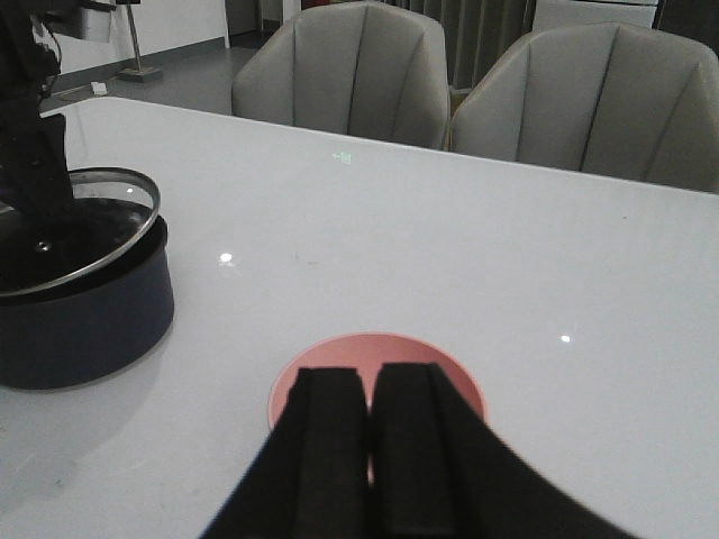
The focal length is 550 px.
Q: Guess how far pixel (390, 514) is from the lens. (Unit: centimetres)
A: about 7.5 cm
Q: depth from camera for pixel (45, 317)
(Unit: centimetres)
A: about 38.4 cm
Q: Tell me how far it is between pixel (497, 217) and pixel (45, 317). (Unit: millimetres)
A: about 510 mm
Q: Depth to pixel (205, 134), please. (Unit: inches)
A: about 37.2 in
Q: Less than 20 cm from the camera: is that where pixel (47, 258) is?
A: no
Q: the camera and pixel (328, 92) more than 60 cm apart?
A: yes
